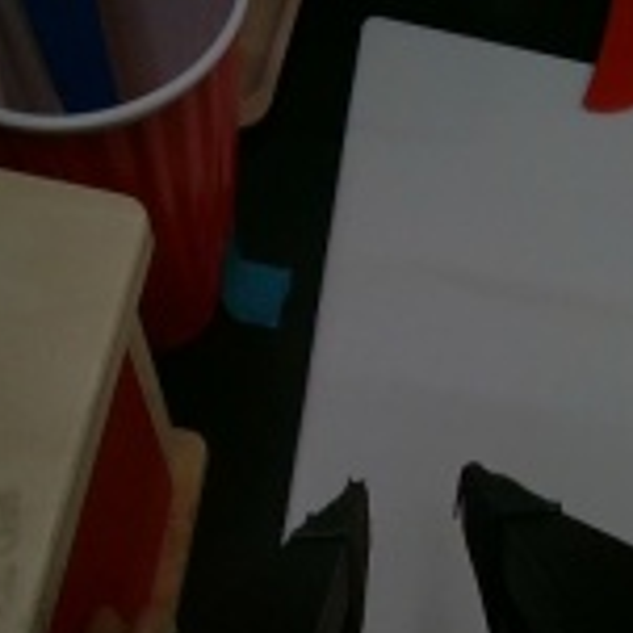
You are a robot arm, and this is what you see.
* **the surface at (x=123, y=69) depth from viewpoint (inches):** 10.1
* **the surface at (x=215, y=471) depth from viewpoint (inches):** 9.5
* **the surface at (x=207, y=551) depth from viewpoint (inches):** 9.0
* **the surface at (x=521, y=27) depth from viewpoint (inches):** 13.6
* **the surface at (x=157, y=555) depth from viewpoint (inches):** 8.7
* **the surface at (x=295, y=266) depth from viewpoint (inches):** 11.0
